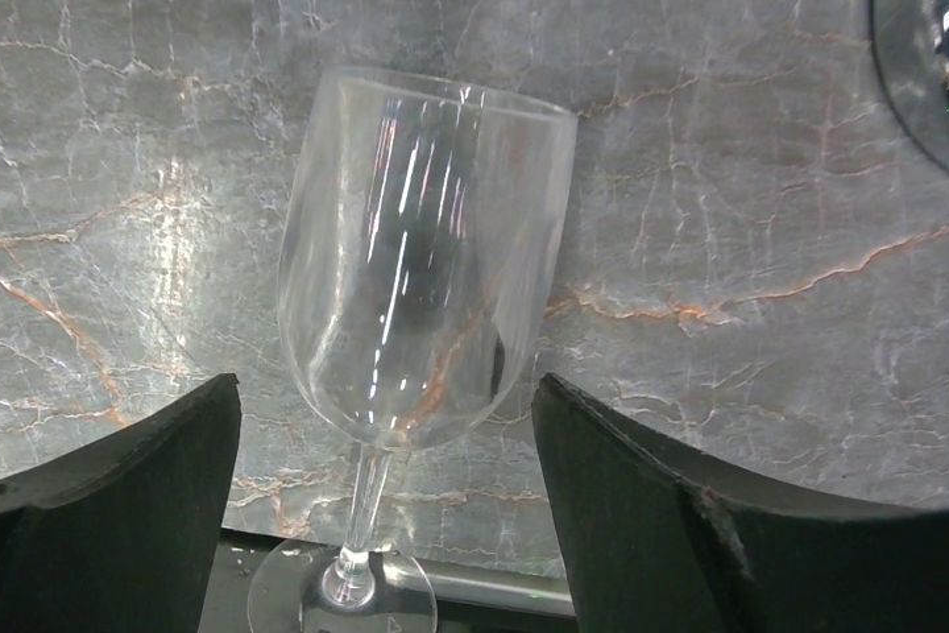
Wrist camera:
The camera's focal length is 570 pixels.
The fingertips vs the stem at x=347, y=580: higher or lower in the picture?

In the picture, the fingertips appear higher than the stem at x=347, y=580.

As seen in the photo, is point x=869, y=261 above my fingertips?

Yes.

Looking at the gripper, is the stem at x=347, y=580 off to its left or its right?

Left, that's it.

